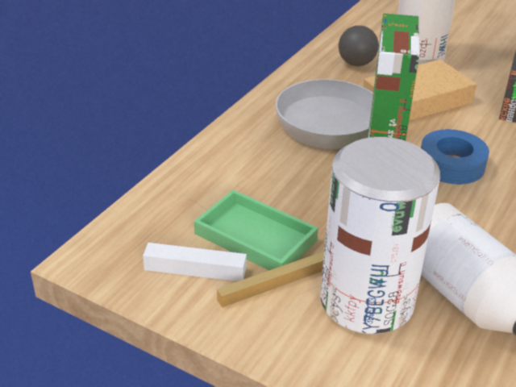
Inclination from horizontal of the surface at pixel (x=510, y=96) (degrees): 90 deg
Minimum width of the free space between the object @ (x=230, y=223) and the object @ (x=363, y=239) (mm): 31 mm
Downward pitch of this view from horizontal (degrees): 37 deg
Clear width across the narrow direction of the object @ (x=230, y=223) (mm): 45 mm
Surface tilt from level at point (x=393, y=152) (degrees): 0 deg
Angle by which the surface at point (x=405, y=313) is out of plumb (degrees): 0 deg
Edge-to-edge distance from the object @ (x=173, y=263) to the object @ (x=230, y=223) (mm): 8 mm
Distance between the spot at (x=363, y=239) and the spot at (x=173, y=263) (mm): 156 mm
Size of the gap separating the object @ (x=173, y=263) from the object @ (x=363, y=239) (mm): 57 mm
